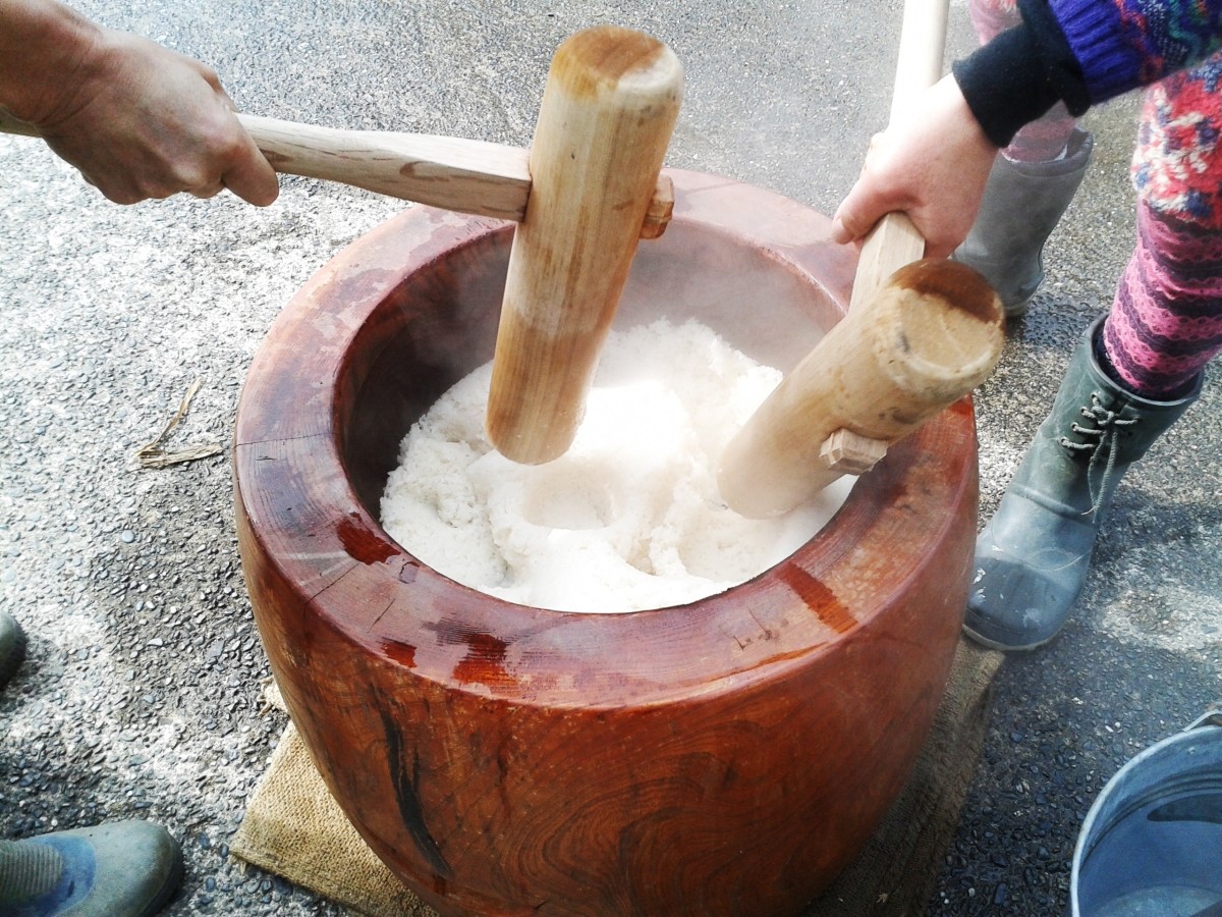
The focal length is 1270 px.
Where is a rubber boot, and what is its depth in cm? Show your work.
Pixel: (1059, 502)
Edges: (991, 647), (1101, 319)
Size in the image = sqrt((1101 - 991)**2 + (647 - 319)**2) = 346 px
Real size ~ 27.0 cm
Distance from the camera = focal length * real size / size in the image = 1270 * 27.0 / 346 = 99.1 cm
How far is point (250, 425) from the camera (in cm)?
70.2
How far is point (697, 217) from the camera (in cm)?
80.7
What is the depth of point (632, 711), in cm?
58.7
